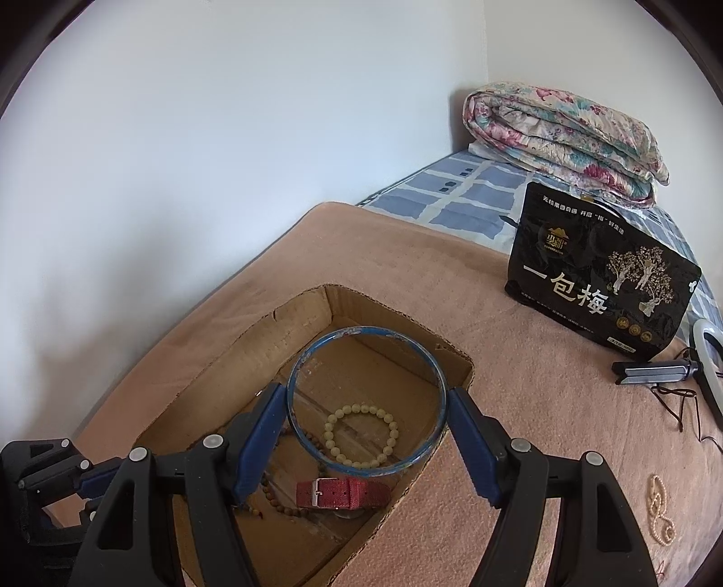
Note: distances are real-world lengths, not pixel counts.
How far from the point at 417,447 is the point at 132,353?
1.275ft

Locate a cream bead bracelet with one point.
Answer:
(362, 436)

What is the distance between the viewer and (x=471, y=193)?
0.569 metres

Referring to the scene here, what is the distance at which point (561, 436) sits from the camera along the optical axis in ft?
0.629

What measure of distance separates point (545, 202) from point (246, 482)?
0.316m

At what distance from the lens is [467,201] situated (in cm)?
53.1

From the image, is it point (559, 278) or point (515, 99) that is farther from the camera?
point (515, 99)

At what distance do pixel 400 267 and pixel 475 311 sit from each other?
0.384 feet

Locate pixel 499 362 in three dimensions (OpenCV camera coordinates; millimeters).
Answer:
(138, 50, 257)

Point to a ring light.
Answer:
(705,361)

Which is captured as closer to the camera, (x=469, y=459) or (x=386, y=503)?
(x=469, y=459)

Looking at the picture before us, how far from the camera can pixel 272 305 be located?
0.339 meters

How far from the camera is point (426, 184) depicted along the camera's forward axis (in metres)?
0.620

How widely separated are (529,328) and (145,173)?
19.35 inches

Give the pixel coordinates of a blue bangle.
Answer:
[366, 334]

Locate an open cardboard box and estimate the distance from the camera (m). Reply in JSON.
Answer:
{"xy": [298, 316], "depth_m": 0.264}

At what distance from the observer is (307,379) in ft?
0.839

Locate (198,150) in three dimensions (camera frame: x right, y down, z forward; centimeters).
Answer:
(-21.3, -21.1, 26.6)

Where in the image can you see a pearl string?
(660, 510)

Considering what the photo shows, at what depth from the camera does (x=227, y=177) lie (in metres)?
0.322

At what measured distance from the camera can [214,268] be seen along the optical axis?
0.370 metres

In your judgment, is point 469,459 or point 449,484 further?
point 449,484

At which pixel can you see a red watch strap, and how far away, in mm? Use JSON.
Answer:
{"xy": [344, 492], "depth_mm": 140}
